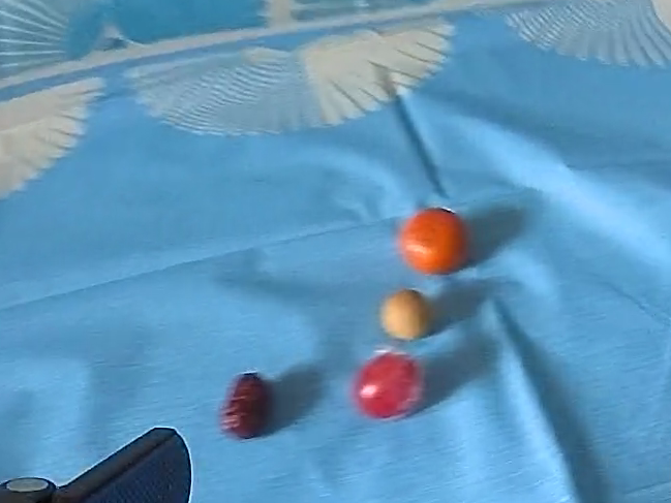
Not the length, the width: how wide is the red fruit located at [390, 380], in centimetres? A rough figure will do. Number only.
3
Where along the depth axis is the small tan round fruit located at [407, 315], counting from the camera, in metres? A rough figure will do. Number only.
0.38
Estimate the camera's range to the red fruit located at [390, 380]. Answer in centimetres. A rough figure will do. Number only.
35
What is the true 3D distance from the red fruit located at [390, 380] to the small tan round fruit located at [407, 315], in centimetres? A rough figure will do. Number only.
4
